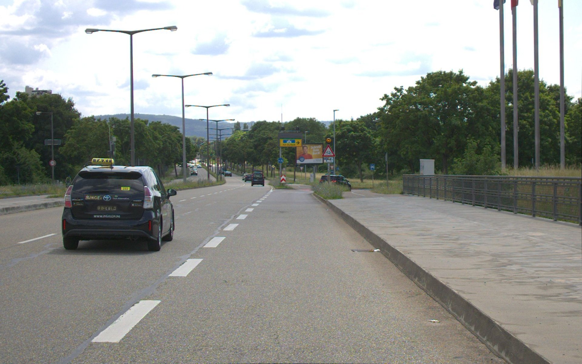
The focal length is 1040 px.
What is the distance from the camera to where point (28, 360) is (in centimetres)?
796

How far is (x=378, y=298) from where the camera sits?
1195 centimetres

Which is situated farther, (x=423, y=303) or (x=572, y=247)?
(x=572, y=247)

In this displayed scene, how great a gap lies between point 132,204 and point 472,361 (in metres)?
10.5

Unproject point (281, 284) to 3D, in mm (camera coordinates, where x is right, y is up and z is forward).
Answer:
(-99, -1355, 13323)

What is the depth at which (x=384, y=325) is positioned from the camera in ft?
32.6

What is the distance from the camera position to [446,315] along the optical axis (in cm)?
1072

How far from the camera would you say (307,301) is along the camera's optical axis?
11677 millimetres

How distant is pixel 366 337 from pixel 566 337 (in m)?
1.90

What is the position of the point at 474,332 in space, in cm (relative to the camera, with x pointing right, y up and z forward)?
(173, -142, 968)

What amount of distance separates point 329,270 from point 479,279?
140 inches

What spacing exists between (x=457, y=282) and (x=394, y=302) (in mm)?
802

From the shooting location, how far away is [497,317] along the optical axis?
9199 mm

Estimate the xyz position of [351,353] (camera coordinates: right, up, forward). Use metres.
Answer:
(0.51, -1.42, 8.50)

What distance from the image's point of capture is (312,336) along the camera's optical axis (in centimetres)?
928

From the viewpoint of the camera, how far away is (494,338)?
29.6ft

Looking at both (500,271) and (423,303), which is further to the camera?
(500,271)

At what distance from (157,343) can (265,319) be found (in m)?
1.77

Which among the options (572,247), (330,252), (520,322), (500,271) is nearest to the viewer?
(520,322)

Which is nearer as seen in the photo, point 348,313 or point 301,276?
point 348,313

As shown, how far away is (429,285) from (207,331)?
4701mm

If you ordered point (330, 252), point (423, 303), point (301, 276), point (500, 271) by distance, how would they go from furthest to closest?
point (330, 252)
point (301, 276)
point (500, 271)
point (423, 303)

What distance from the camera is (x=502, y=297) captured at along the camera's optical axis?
34.3 ft
